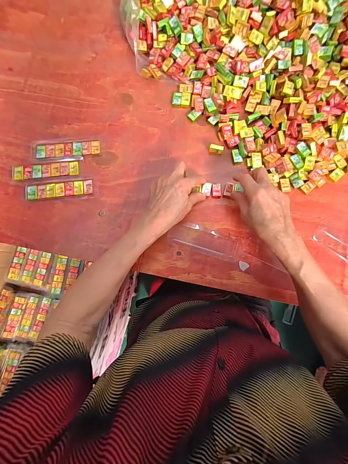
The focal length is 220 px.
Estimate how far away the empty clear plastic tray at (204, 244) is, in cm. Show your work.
Opposite edges: (171, 229), (238, 253)
Real span ≈ 12.7 cm
Apparent span = √((238 - 171)² + (253 - 229)²) = 71 px
Depth = focal length · real span / apparent span = 220 · 12.7 / 71 = 39.4 cm
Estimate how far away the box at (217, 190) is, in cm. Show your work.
Opposite edges: (216, 183), (216, 197)
Real span ≈ 2.7 cm
Apparent span = 197 - 183 = 14 px
Depth = focal length · real span / apparent span = 220 · 2.7 / 14 = 42.4 cm
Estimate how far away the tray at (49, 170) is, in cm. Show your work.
Opposite edges: (12, 173), (79, 167)
Real span ≈ 12.5 cm
Apparent span = √((79 - 12)² + (173 - 167)²) = 67 px
Depth = focal length · real span / apparent span = 220 · 12.5 / 67 = 41.0 cm
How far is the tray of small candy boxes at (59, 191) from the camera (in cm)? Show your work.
Opposite edges: (25, 193), (92, 186)
Real span ≈ 12.5 cm
Apparent span = √((92 - 25)² + (193 - 186)²) = 67 px
Depth = focal length · real span / apparent span = 220 · 12.5 / 67 = 41.0 cm
